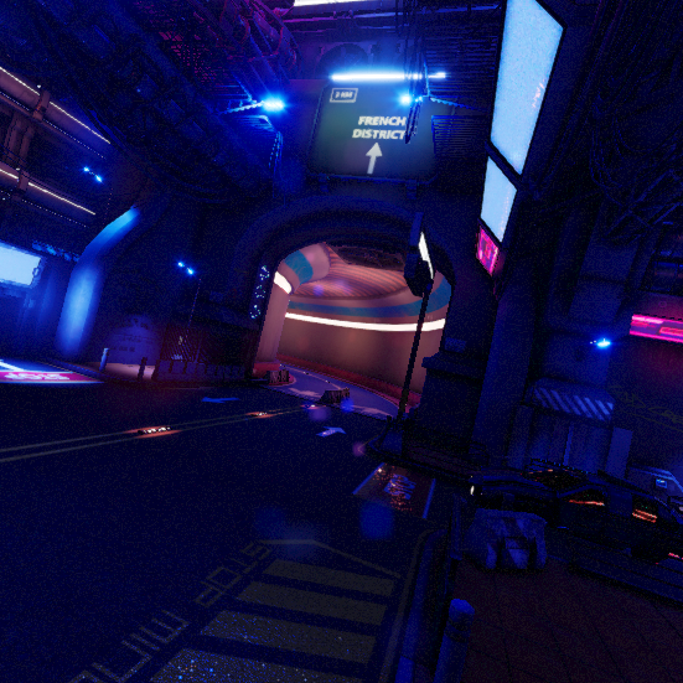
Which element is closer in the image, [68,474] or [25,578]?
[25,578]

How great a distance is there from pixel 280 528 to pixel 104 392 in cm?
1083

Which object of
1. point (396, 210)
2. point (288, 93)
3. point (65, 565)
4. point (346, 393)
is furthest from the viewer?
point (346, 393)

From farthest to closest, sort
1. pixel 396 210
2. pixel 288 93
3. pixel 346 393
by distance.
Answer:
pixel 346 393
pixel 288 93
pixel 396 210

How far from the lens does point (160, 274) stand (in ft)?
74.6

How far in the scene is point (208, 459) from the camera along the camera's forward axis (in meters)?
9.96

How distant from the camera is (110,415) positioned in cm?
1173

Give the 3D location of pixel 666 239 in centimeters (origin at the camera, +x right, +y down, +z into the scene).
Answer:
(1349, -423, 1686)

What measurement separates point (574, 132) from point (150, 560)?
7853 millimetres

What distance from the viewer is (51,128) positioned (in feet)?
72.7

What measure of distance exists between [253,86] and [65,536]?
87.8 feet

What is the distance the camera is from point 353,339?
57.7 metres

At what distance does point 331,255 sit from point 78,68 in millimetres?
22678

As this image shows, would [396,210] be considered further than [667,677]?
Yes

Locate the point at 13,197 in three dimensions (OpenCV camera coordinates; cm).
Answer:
(-1772, -775, 2085)

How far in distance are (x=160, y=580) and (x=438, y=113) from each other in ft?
75.0

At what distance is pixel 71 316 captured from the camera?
722 inches

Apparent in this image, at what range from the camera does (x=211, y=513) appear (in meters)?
7.10

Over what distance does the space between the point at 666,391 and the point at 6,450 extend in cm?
2363

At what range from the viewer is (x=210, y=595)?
494 cm

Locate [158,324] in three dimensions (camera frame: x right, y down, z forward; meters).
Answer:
(-10.96, -1.04, 23.36)

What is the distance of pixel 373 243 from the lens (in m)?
27.1

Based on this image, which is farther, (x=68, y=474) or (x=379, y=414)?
(x=379, y=414)
